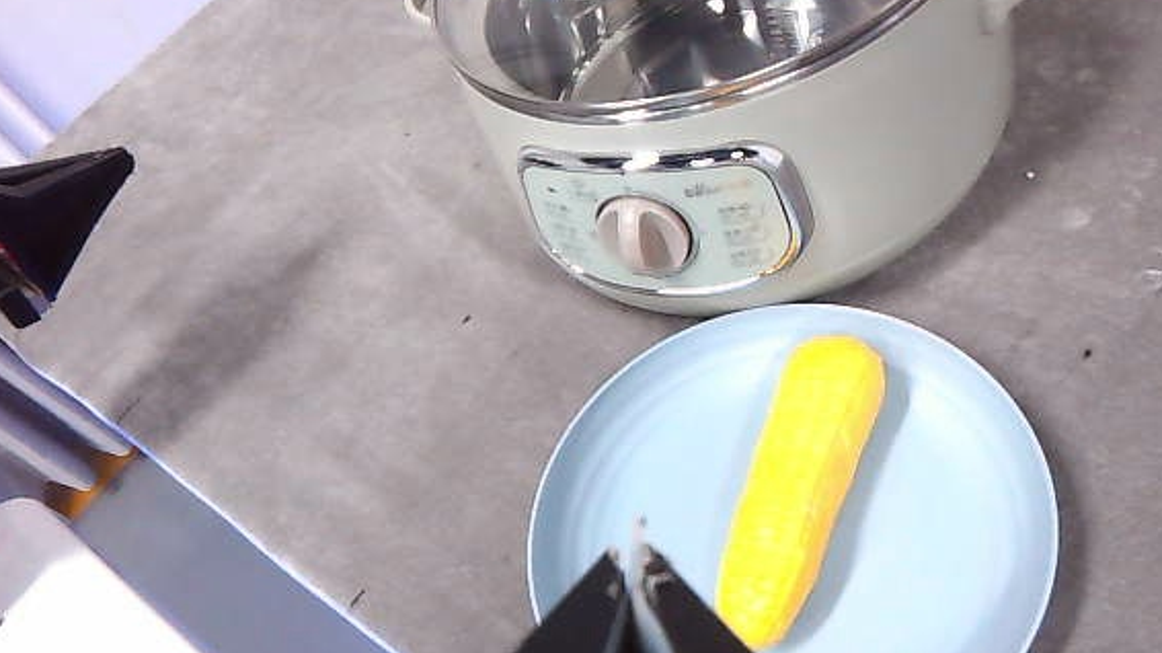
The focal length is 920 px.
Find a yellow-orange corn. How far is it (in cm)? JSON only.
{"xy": [801, 483], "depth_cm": 34.2}
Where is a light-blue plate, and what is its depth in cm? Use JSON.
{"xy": [976, 520], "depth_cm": 34.6}
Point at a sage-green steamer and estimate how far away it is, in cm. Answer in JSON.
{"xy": [883, 130], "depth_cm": 34.8}
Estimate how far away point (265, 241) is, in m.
0.589
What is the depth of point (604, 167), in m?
0.355
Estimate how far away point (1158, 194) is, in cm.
40.7
